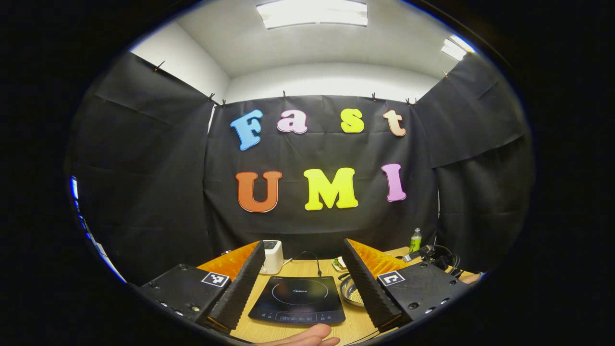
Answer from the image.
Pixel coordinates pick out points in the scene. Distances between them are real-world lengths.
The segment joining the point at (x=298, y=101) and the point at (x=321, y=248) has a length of 126.3 cm.
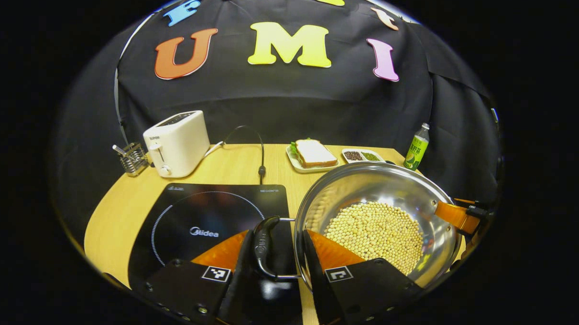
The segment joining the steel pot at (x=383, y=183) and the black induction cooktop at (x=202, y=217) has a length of 31.5 cm.
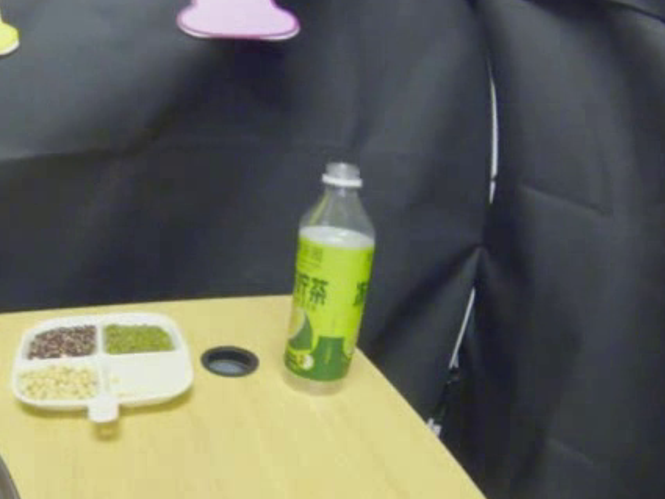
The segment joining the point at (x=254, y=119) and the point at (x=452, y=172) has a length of 34.9 cm.
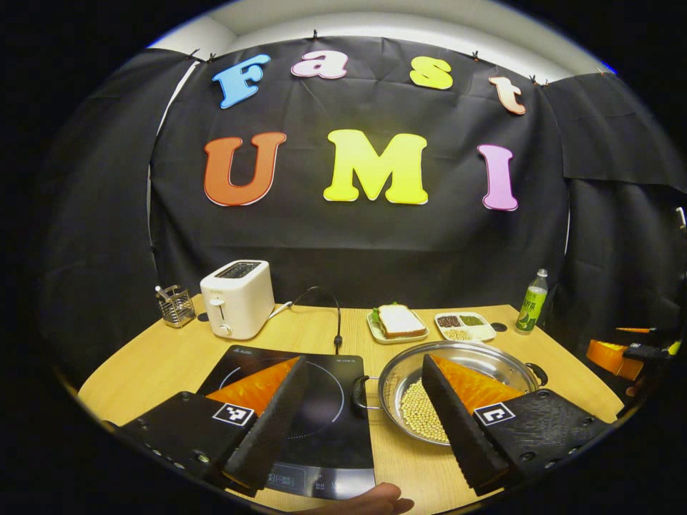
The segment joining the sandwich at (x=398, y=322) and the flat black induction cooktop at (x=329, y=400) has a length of 29.2 cm.
